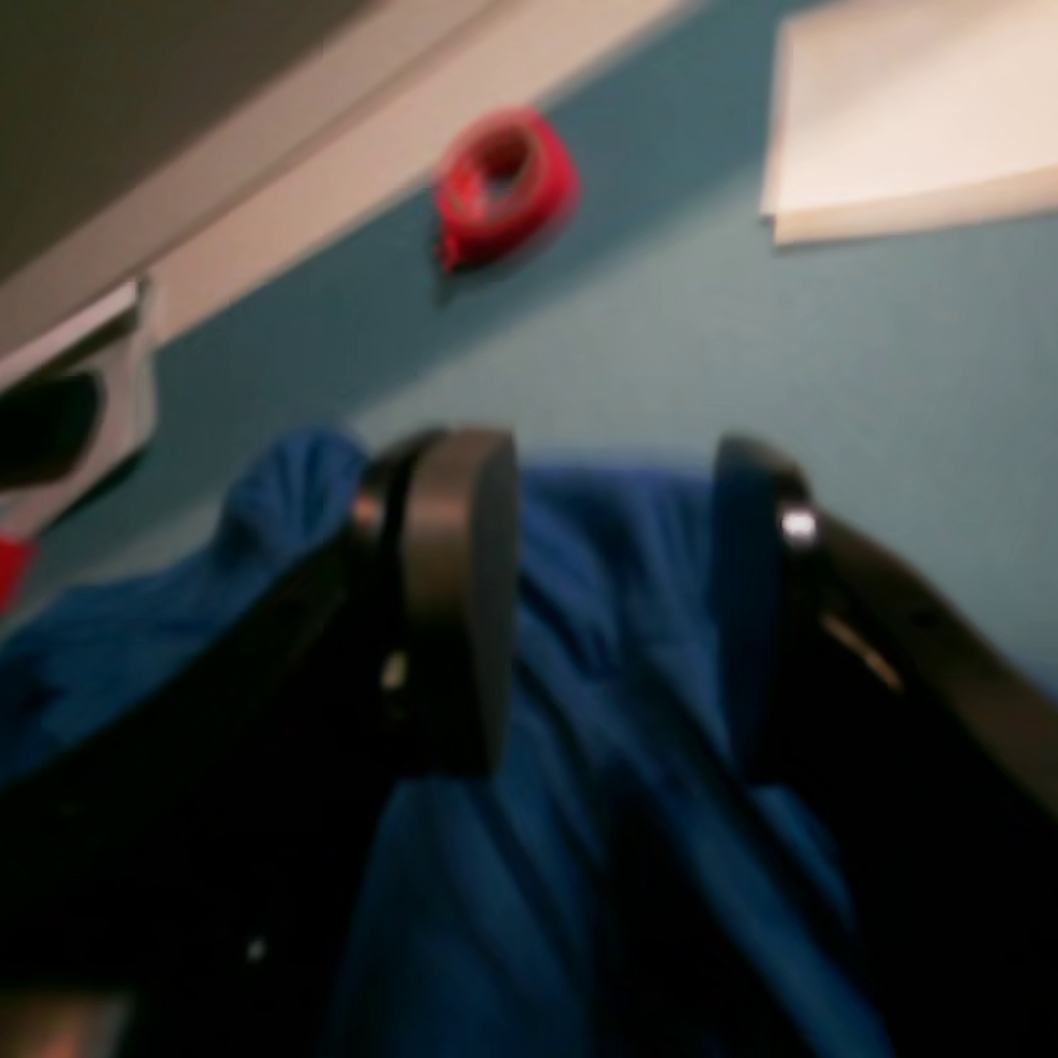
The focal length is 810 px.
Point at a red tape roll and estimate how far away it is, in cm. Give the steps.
Pixel: (510, 178)
Opposite edges: (442, 222), (561, 143)
Size in the image = √((561 - 442)² + (222 - 143)²) = 143 px
Physical size ≈ 4.5 cm
Depth = focal length × physical size / size in the image = 810 × 4.5 / 143 = 25.5 cm
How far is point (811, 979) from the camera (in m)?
0.145
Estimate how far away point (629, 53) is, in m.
0.274
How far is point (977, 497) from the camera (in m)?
0.168
